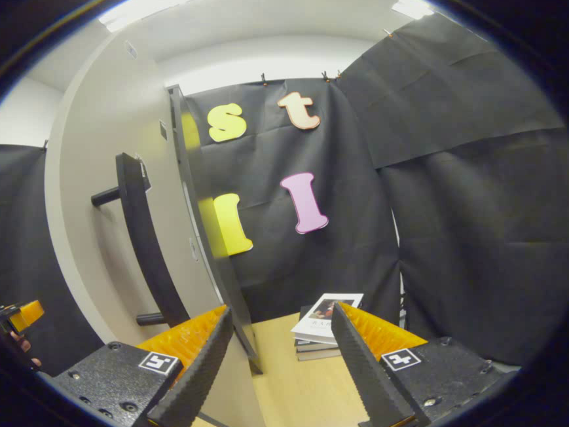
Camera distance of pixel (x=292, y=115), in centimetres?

Around 101.2 centimetres

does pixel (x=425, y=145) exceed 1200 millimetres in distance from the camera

No

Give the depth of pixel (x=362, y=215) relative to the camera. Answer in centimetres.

Around 98.7 centimetres

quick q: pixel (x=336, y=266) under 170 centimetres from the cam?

Yes

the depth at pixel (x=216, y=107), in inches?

Around 38.2 inches

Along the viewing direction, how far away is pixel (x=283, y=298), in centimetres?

Around 93.0 centimetres

